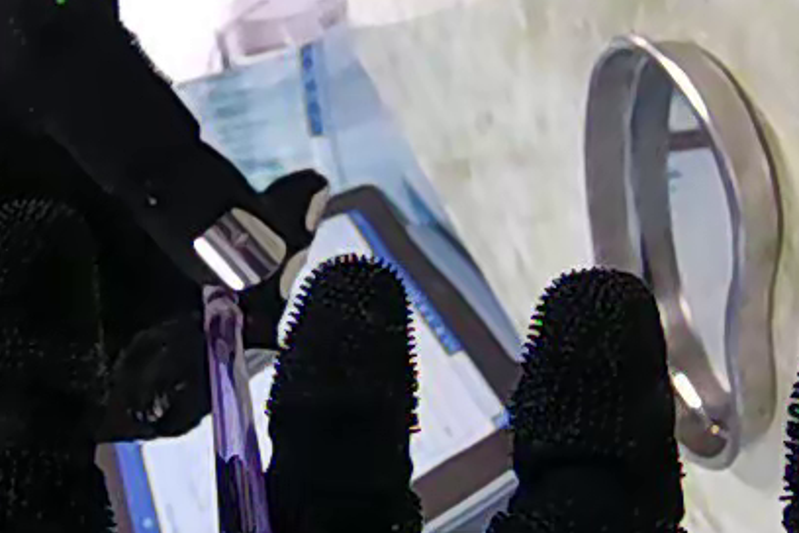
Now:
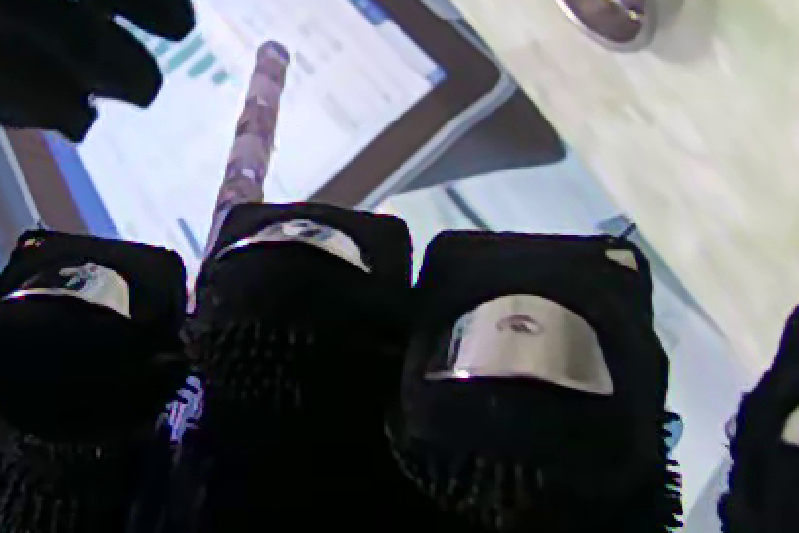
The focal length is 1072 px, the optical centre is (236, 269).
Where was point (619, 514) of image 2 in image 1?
on the gripper
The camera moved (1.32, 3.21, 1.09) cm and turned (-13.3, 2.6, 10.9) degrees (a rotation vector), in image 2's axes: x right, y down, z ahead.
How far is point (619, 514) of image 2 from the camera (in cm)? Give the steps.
In image 1: it moves with the camera, so can't triangulate
Depth ≈ 8.5 cm
